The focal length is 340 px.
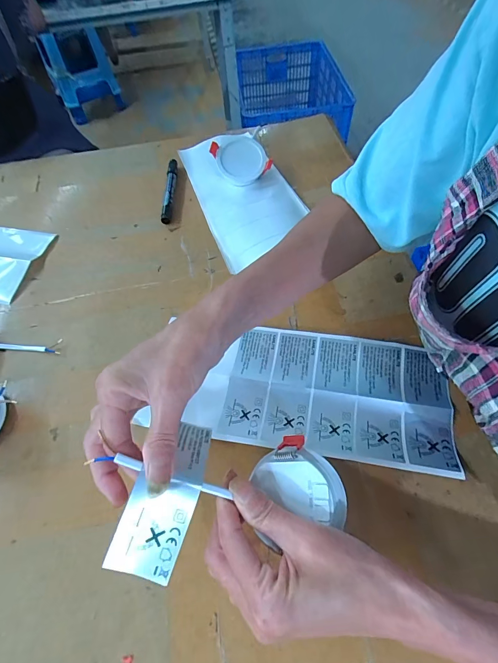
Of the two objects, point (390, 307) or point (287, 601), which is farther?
point (390, 307)

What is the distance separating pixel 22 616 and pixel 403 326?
0.421 m

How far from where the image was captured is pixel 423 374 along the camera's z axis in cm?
33.4

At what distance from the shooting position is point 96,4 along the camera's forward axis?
1142 millimetres

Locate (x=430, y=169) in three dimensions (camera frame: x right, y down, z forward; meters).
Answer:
(0.129, -0.115, 0.241)

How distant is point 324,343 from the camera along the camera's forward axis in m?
0.358

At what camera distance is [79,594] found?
0.262 metres

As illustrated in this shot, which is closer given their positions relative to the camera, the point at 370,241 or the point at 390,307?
the point at 370,241

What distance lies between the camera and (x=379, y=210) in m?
0.303

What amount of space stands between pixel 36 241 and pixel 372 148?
17.62 inches

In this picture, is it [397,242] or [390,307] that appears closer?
[397,242]

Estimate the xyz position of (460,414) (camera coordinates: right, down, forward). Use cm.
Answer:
(19.3, 7.6, 30.8)

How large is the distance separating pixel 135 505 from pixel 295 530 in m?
0.097

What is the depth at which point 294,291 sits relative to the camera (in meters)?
0.294

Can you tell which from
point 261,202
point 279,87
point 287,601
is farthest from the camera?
point 279,87

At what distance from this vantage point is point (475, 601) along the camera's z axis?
20.6 centimetres

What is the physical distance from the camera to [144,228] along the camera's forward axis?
48.4 centimetres

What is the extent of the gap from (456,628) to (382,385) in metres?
0.186

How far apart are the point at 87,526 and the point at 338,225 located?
0.345 meters

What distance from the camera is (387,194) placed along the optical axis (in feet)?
0.956

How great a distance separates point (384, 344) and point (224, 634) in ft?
0.914

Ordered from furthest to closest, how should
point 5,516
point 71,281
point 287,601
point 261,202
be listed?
point 261,202 → point 71,281 → point 5,516 → point 287,601

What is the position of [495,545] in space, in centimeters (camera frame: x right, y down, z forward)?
(19.0, 16.5, 26.1)
